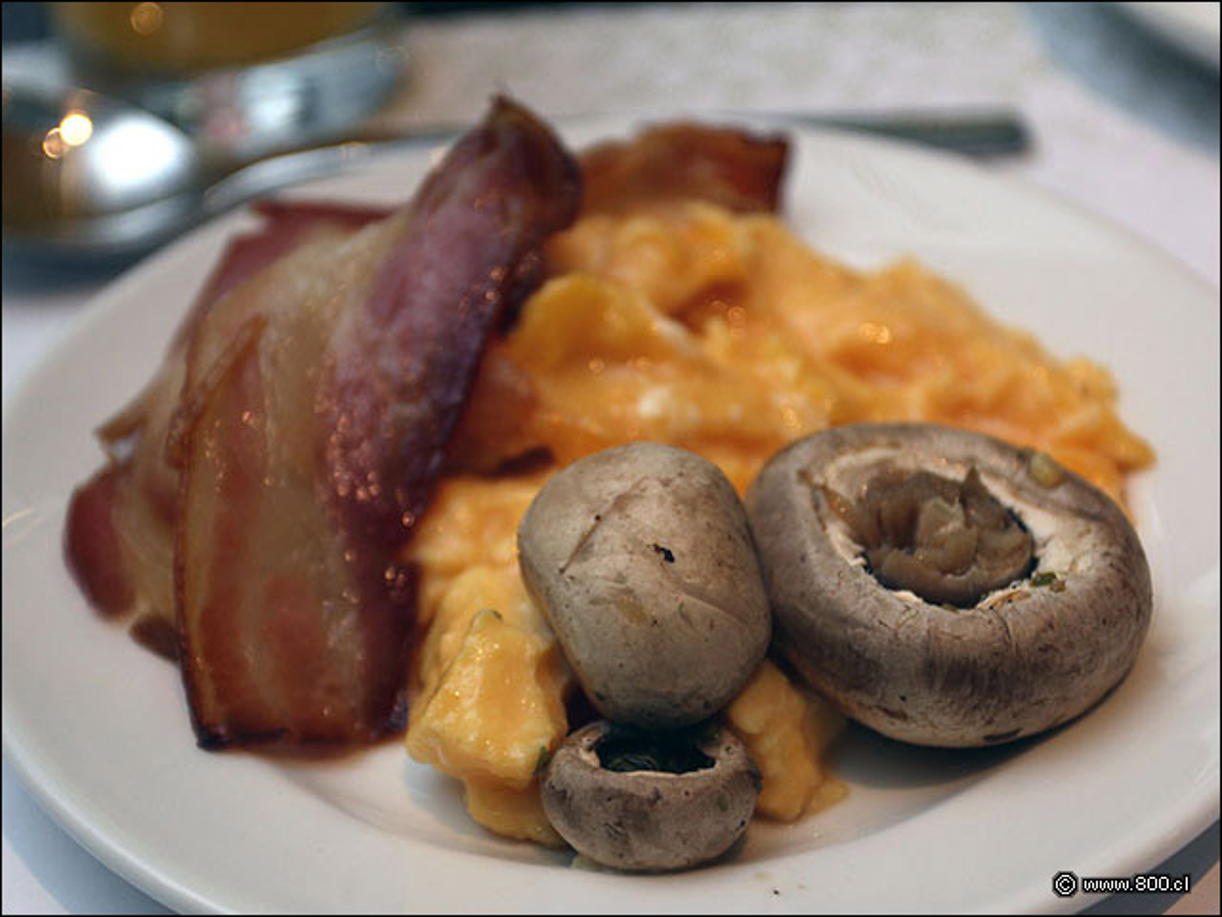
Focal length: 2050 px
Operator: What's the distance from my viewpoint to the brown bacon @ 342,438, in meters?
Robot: 0.327 metres
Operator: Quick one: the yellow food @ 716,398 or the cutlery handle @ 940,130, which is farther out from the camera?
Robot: the cutlery handle
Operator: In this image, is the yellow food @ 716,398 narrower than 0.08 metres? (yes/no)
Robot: no
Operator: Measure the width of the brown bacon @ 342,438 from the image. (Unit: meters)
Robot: 0.042 metres
